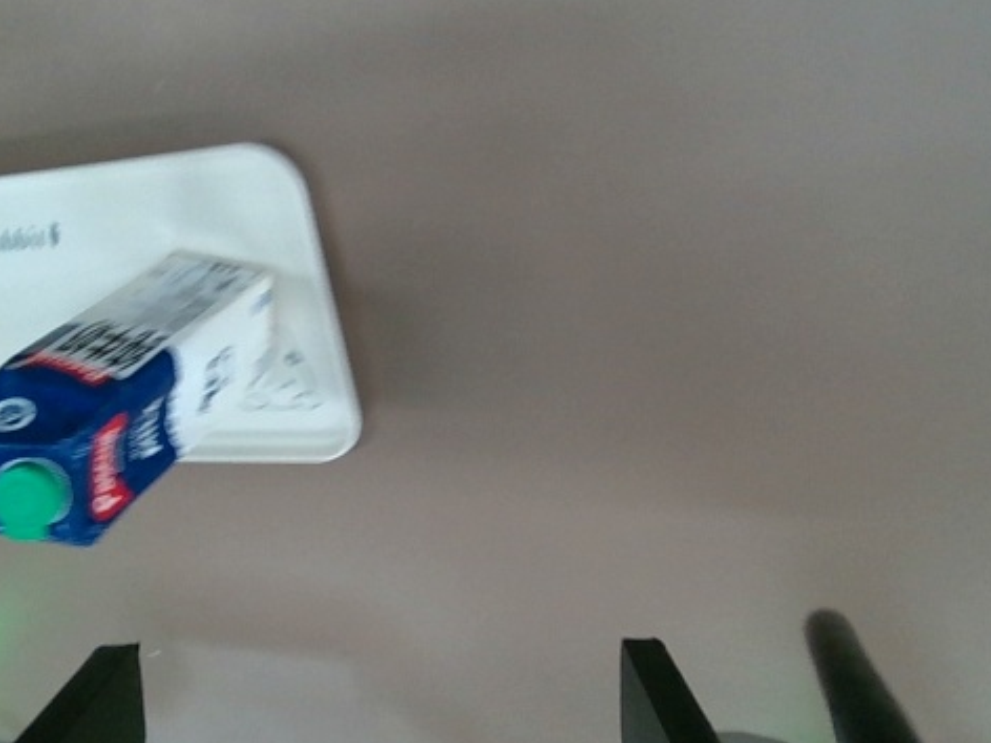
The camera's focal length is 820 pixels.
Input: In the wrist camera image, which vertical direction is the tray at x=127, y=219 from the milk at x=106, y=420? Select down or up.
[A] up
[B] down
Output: A
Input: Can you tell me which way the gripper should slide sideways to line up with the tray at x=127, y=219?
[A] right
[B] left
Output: B
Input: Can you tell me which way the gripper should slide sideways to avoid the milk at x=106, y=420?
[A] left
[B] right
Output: B
